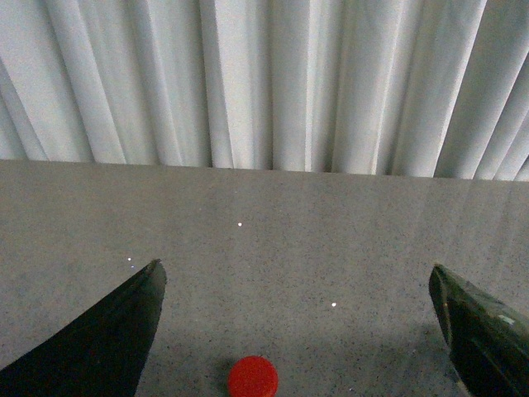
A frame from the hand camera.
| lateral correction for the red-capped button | left |
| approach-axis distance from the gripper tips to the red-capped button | 7 cm |
